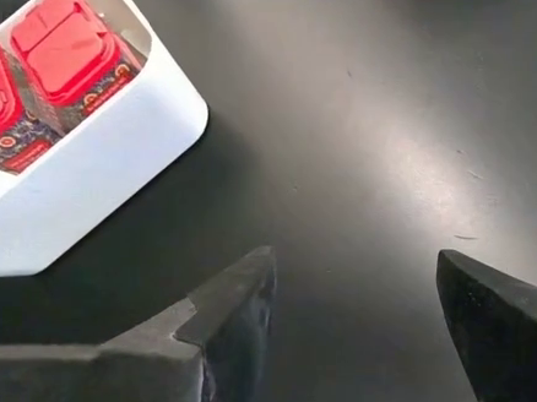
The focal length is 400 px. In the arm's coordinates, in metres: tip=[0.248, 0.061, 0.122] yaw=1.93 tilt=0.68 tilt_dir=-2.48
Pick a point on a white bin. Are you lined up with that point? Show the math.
White bin: at (108, 157)
Going straight down, the gripper lands at: (391, 291)
Error right in the image: about -0.151 m
Error up in the image: about 0.073 m
Image right, in the arm's axes = (cos(yaw), sin(yaw)) = (cos(1.93), sin(1.93)) = (-0.352, 0.936)
Image up, in the arm's axes = (-sin(yaw), cos(yaw)) = (-0.936, -0.352)
Move = error right * image right + error up * image up = -0.151 * (-0.352, 0.936) + 0.073 * (-0.936, -0.352) = (-0.015, -0.167) m
New position = tip + move = (0.248, 0.061) + (-0.015, -0.167) = (0.233, -0.106) m
Distance to move = sqrt((-0.015)^2 + (-0.167)^2) = 0.168 m
Lined up (within 0.02 m)? 0.168 >= 0.02, so no
